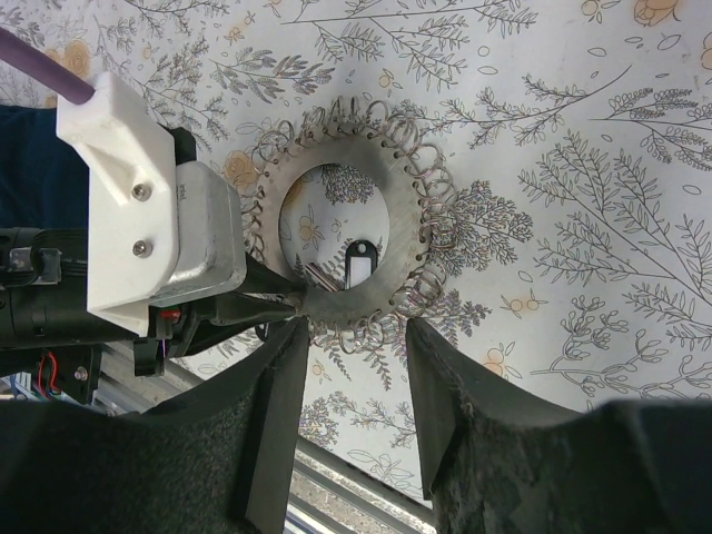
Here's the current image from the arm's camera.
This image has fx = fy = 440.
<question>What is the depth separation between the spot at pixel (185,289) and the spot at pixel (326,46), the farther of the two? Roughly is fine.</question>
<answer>145mm</answer>
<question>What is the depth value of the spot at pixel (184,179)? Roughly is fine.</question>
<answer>142mm</answer>
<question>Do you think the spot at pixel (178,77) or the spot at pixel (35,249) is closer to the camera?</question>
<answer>The spot at pixel (35,249)</answer>
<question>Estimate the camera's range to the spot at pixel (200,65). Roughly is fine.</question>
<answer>340mm</answer>
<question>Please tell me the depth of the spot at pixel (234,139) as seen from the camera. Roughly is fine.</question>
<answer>333mm</answer>
